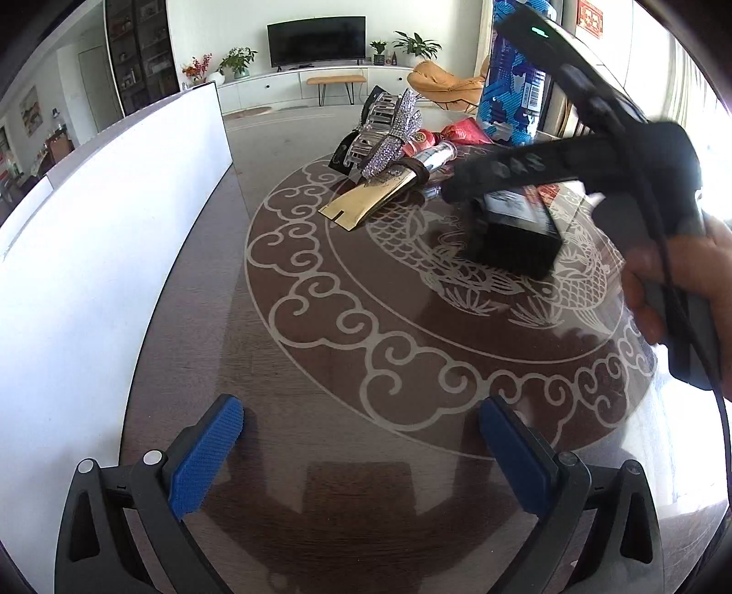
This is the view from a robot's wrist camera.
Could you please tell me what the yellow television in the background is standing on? The television is black, on a white cabinet.
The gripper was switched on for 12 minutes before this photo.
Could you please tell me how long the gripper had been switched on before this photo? 12 minutes
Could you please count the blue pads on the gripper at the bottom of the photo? There are two blue pads.
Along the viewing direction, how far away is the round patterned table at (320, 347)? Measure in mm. 134 mm
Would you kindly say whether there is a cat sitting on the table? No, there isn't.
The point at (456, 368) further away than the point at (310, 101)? No
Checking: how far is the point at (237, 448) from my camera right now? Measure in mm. 106 mm
